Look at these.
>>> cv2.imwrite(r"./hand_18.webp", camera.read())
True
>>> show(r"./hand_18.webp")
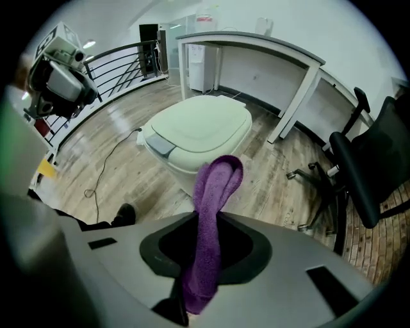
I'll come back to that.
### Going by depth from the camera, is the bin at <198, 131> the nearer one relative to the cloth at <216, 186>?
No

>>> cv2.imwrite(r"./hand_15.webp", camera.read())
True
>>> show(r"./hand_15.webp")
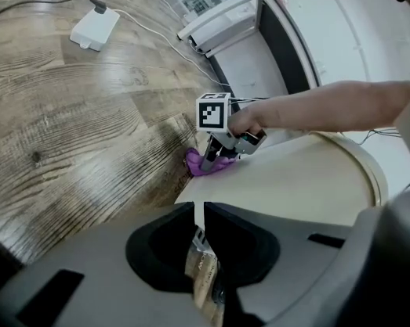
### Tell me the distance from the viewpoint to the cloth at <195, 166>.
About 33.7cm

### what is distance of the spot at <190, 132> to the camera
About 42.7cm

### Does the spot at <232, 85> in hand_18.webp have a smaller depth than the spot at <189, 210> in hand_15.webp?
No

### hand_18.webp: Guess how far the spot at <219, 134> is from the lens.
About 17.8cm

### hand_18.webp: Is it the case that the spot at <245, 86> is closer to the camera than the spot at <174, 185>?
No

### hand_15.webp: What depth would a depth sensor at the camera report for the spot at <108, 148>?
About 17.7cm

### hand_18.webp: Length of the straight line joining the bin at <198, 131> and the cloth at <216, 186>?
About 11.6cm

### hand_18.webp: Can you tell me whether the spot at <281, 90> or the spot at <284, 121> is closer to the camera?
The spot at <284, 121>

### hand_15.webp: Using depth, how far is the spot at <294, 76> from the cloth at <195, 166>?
About 114.1cm

